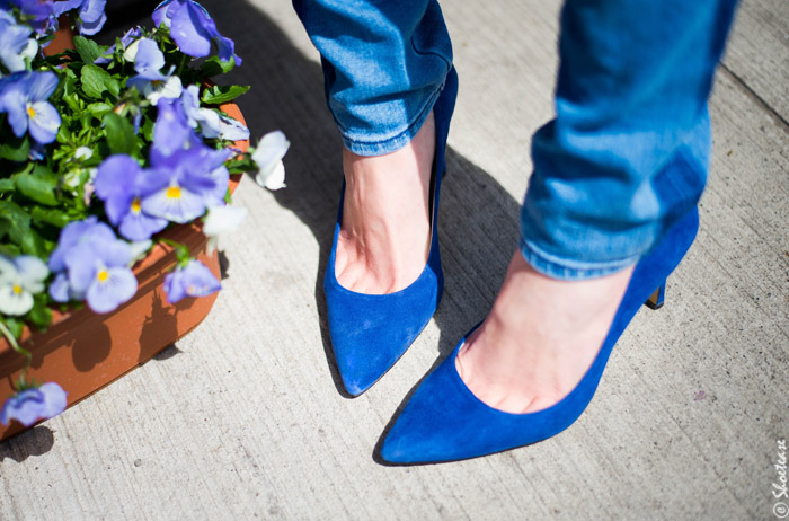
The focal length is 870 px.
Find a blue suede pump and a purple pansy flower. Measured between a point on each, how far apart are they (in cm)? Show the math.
Blue suede pump: pixel (389, 312), depth ≈ 61.1 cm
Purple pansy flower: pixel (183, 169), depth ≈ 49.6 cm
Difference across the image ≈ 14.8 cm
Depth difference = 61.1 − 49.6 = 11.5 cm
Straight-line distance = √(difference across the image² + depth difference²) = √(14.8² + 11.5²) = 18.7 cm
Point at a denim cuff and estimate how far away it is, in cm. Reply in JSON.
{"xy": [569, 265], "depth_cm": 49.5}
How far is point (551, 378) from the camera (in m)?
0.56
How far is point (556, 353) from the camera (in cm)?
54.6
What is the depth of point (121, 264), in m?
0.49
